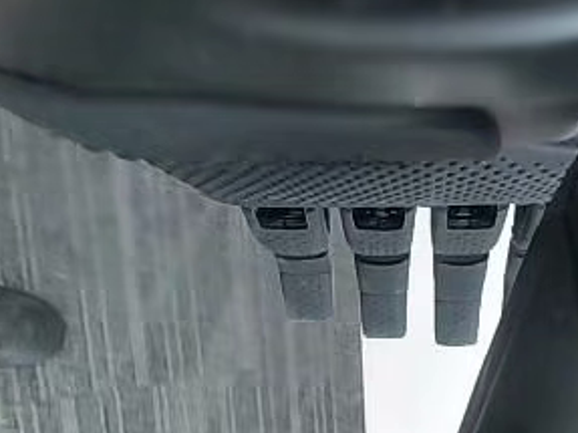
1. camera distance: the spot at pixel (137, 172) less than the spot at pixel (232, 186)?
no
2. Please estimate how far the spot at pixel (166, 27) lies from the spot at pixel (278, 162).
About 0.033 m apart.
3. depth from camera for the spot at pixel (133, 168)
I'd estimate 0.611 m.
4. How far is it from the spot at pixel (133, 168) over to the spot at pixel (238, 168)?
Just about 0.528 m.
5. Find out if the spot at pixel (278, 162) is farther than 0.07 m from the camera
yes
